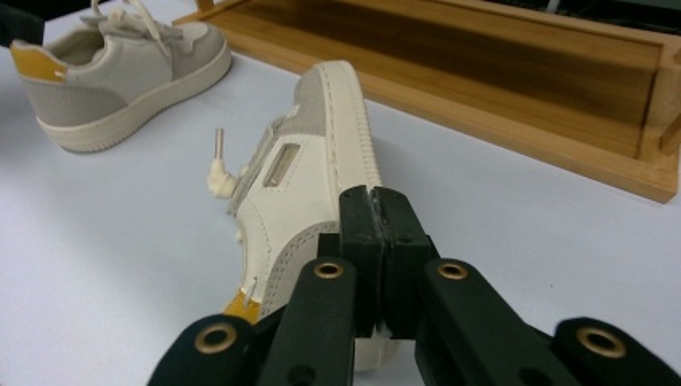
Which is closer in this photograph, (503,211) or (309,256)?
(309,256)

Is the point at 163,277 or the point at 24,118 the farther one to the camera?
the point at 24,118

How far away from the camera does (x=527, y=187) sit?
0.708 feet

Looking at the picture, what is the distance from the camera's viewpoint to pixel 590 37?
0.333m

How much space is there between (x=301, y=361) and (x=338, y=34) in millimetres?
361

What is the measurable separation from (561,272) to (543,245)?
1.7 cm

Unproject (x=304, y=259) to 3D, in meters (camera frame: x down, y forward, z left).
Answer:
(0.019, 0.097, 0.010)

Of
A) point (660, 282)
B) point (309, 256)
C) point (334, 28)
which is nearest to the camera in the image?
point (309, 256)

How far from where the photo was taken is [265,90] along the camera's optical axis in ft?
0.992

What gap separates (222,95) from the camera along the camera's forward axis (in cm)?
30.0

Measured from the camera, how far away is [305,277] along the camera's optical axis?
0.227 ft

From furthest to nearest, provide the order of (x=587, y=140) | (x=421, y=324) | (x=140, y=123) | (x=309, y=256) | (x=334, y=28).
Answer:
(x=334, y=28) → (x=140, y=123) → (x=587, y=140) → (x=309, y=256) → (x=421, y=324)

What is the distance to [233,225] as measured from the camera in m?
0.205

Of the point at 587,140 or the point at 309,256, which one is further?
the point at 587,140

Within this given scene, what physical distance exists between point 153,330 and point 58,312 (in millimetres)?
52

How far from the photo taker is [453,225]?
19.9 cm

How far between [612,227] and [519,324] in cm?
18.4

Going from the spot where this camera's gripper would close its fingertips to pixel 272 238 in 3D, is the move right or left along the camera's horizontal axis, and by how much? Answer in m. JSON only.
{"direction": "left", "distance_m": 0.031}

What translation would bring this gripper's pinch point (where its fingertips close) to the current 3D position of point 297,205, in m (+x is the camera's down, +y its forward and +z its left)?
(-0.002, 0.007, 0.023)

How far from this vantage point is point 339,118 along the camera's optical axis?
0.153 m

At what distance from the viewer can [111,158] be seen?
250 millimetres

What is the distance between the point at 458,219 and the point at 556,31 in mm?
269

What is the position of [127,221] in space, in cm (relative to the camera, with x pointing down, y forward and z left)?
(1.7, 21.0, 12.8)

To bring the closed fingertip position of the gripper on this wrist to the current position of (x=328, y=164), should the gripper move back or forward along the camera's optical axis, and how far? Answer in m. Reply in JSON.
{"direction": "forward", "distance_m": 0.020}

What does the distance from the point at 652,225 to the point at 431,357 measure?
0.649 feet

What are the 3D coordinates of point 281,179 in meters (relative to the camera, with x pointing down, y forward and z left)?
(-0.005, 0.141, 0.023)

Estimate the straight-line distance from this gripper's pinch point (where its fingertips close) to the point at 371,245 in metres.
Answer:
0.034
